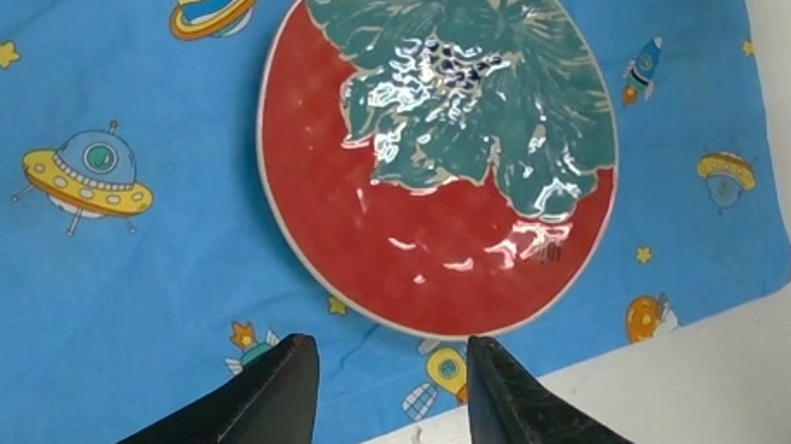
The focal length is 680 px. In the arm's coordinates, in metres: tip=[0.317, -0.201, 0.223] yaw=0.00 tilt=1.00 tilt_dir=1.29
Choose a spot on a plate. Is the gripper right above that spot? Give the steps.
Plate: at (437, 123)
Going straight down, the gripper lands at: (241, 328)
Error right in the image ≈ 0.104 m
Error up in the image ≈ 0.112 m
Image right, in the arm's axes = (cos(yaw), sin(yaw)) = (cos(0.00), sin(0.00)) = (1.000, 0.000)
Image up, in the arm's axes = (-sin(yaw), cos(yaw)) = (0.000, 1.000)
Move = error right · image right + error up · image up = 0.104 · (1.000, 0.000) + 0.112 · (0.000, 1.000) = (0.104, 0.112) m
Goal = tip + move = (0.317, -0.201) + (0.104, 0.112) = (0.421, -0.089) m
Distance to move = √(0.104² + 0.112²) = 0.153 m
Lined up (within 0.02 m)? 0.153 ≥ 0.02, so no
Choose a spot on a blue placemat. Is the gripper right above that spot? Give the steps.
Blue placemat: at (50, 6)
Going straight down, the gripper lands at: (241, 328)
Error right in the image ≈ -0.089 m
Error up in the image ≈ 0.148 m
Image right, in the arm's axes = (cos(yaw), sin(yaw)) = (cos(0.00), sin(0.00)) = (1.000, 0.000)
Image up, in the arm's axes = (-sin(yaw), cos(yaw)) = (0.000, 1.000)
Move = error right · image right + error up · image up = -0.089 · (1.000, 0.000) + 0.148 · (0.000, 1.000) = (-0.089, 0.148) m
Goal = tip + move = (0.317, -0.201) + (-0.089, 0.148) = (0.228, -0.053) m
Distance to move = √((-0.089)² + 0.148²) = 0.173 m
Lined up (within 0.02 m)? 0.173 ≥ 0.02, so no
